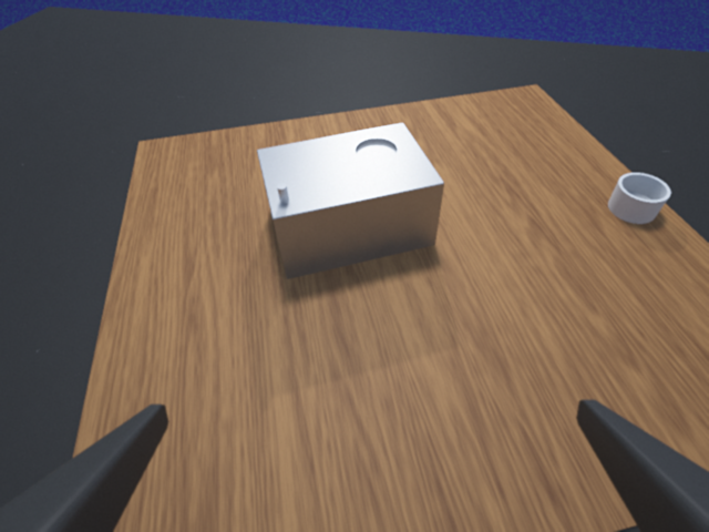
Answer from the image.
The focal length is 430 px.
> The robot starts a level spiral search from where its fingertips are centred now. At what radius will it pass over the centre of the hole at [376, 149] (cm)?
23.3
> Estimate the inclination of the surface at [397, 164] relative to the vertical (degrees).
89
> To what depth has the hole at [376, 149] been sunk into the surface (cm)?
0.4
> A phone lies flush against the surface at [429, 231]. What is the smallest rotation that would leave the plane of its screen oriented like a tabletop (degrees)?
90
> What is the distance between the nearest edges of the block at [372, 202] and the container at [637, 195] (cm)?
14.8
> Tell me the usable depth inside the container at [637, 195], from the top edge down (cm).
1.7
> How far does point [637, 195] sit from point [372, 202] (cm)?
23.0
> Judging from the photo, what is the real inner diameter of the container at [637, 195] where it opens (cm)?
3.2
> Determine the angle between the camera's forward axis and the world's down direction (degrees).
42
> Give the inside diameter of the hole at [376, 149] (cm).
3.1
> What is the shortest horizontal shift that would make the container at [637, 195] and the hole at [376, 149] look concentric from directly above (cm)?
20.6
